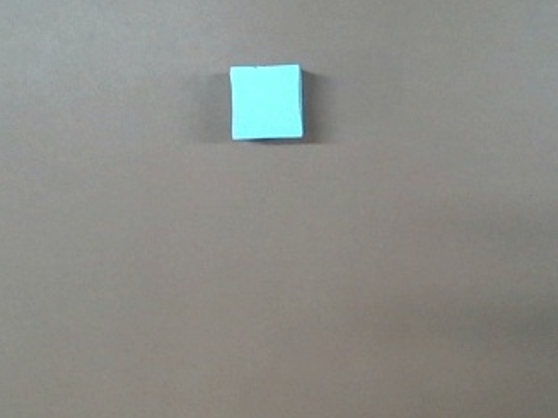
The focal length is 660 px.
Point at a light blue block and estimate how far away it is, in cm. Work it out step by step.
Location: (268, 104)
Edge pixels: (266, 67), (268, 139)
Apparent size = sqrt((268 - 266)**2 + (139 - 67)**2) = 72 px
Real size ~ 6.0 cm
Distance = focal length * real size / apparent size = 660 * 6.0 / 72 = 55.0 cm
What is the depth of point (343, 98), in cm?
61.2
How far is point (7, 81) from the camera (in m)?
0.617
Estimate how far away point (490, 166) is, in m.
0.621
